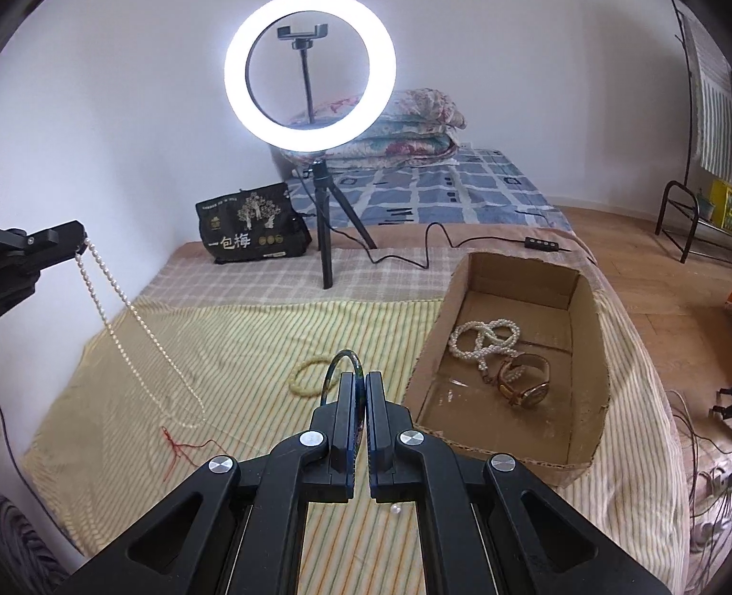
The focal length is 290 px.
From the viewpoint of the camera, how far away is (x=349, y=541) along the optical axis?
177 millimetres

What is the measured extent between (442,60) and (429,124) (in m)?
0.605

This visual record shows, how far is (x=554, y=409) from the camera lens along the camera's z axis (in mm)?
233

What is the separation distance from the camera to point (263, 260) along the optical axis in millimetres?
570

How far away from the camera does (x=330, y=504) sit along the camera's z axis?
0.206 m

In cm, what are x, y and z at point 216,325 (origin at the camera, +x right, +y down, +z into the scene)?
(-23.5, 4.4, 42.1)

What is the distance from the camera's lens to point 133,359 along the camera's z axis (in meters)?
0.375

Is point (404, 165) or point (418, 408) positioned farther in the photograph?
point (404, 165)

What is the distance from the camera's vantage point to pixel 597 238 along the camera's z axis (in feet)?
3.619

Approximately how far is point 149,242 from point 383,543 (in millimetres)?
774

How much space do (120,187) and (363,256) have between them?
1.969 feet

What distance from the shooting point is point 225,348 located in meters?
0.378

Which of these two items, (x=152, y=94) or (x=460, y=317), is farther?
(x=152, y=94)

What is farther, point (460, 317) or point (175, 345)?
point (175, 345)

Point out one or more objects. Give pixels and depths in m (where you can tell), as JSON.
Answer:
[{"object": "striped bedspread", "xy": [233, 350], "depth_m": 0.375}, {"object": "dark bangle", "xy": [344, 369]}, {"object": "pale bead bracelet", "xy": [309, 377]}, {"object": "cardboard box", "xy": [591, 369], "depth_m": 0.222}, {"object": "watch", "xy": [529, 384]}, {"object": "red cord", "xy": [180, 446]}]

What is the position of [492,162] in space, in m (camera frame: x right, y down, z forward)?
(0.550, -0.587, 1.099)

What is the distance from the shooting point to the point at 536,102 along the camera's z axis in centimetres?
110.7

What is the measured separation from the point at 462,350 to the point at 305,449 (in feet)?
0.900
